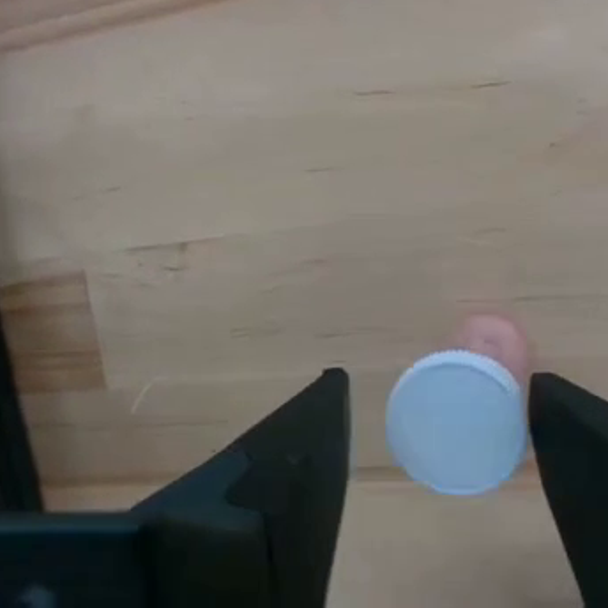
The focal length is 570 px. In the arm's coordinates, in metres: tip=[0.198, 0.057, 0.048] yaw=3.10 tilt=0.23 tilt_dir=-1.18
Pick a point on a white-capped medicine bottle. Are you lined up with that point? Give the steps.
White-capped medicine bottle: pixel (458, 421)
Going straight down, the gripper lands at: (442, 394)
Error right in the image ≈ 0.003 m
Error up in the image ≈ -0.005 m
Image right, in the arm's axes = (cos(yaw), sin(yaw)) = (cos(3.10), sin(3.10)) = (-0.999, 0.042)
Image up, in the arm's axes = (-sin(yaw), cos(yaw)) = (-0.042, -0.999)
Move = error right × image right + error up × image up = 0.003 × (-0.999, 0.042) + (-0.005) × (-0.042, -0.999) = (-0.003, 0.005) m
Goal = tip + move = (0.198, 0.057) + (-0.003, 0.005) = (0.195, 0.062) m
Distance to move = √((-0.003)² + 0.005²) = 0.006 m
Lined up (within 0.02 m)? 0.006 < 0.02, so yes
